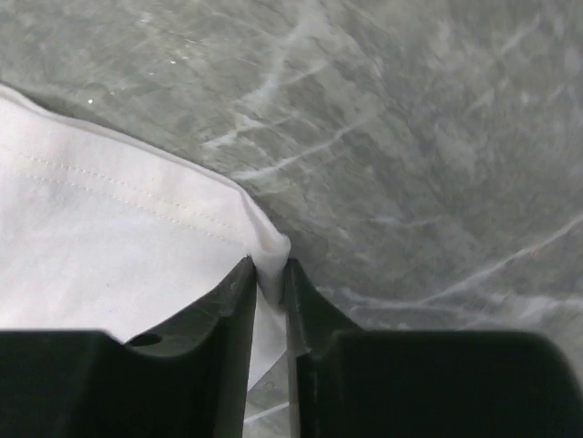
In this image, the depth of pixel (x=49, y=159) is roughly 13 cm.
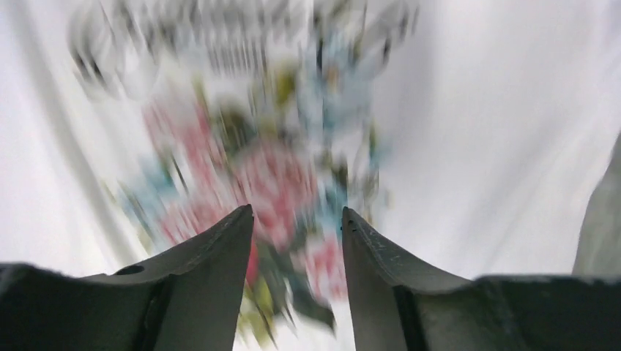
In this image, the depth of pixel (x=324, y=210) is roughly 22 cm.
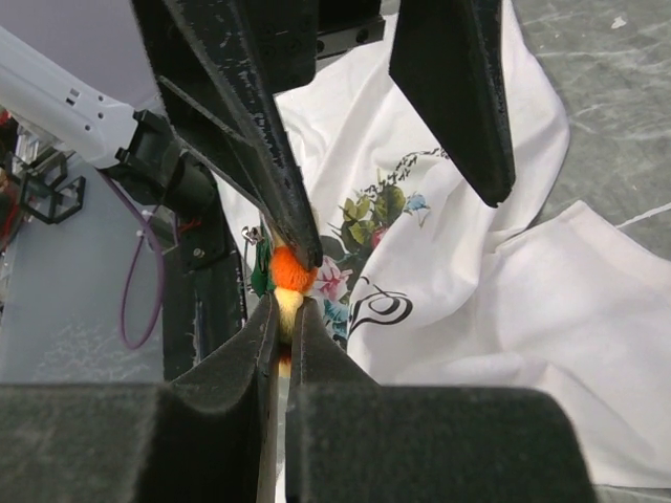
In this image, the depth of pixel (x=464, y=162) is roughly 16 cm.
